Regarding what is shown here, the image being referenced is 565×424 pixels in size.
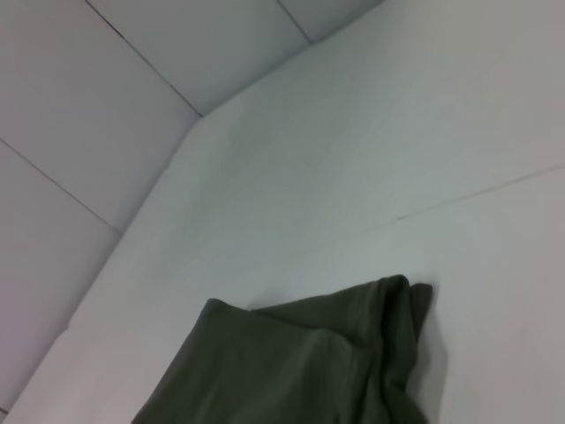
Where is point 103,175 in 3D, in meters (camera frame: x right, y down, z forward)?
(-0.381, -0.080, 1.117)

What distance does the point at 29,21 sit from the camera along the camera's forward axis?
1058 millimetres

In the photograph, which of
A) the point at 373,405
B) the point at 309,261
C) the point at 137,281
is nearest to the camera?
the point at 373,405

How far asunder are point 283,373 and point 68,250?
0.72 meters

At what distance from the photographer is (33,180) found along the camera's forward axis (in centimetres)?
101.3

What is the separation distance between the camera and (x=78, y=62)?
1.12 m

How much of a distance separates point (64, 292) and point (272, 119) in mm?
507

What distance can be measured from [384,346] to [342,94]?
0.49m

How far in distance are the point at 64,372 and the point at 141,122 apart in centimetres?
58.4

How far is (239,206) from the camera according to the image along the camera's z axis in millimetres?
774

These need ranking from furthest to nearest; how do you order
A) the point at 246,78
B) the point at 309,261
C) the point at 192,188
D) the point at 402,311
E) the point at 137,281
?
the point at 246,78 → the point at 192,188 → the point at 137,281 → the point at 309,261 → the point at 402,311

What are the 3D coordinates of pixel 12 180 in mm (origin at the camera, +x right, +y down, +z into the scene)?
(-502, -61, 988)

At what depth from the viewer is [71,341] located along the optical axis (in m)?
0.90

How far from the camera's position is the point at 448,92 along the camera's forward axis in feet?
1.92

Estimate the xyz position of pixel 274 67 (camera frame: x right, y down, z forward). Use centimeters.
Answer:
(-2.6, -30.9, 113.1)

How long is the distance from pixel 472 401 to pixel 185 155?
939 mm

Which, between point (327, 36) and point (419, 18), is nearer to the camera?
point (419, 18)

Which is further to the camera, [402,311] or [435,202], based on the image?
[435,202]

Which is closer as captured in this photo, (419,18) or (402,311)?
(402,311)

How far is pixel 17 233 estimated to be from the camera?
97.4cm

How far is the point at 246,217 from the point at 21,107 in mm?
573

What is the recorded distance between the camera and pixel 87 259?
105.6 cm

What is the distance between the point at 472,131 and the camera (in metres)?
0.51
